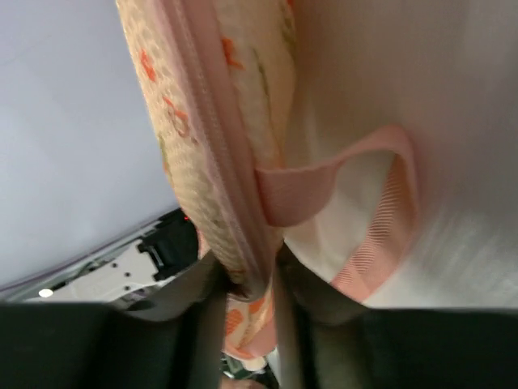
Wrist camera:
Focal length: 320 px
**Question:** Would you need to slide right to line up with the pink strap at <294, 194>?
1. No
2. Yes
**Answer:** 2

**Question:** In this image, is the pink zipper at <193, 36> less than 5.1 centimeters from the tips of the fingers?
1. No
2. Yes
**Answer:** 1

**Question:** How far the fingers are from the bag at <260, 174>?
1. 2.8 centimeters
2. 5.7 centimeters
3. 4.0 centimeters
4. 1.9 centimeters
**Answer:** 2

